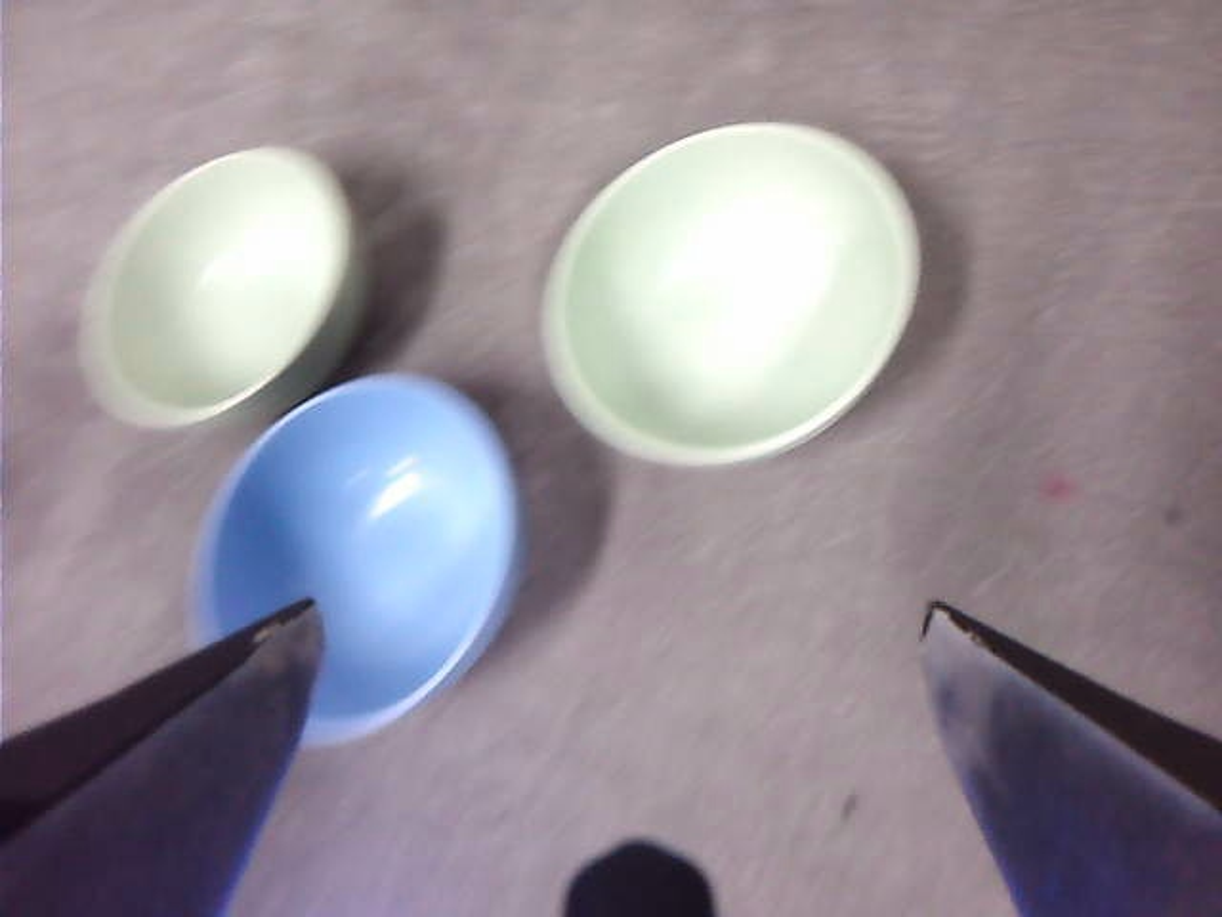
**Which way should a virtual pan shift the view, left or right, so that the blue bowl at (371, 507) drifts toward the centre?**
left

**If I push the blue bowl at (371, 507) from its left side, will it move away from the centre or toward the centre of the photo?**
toward the centre

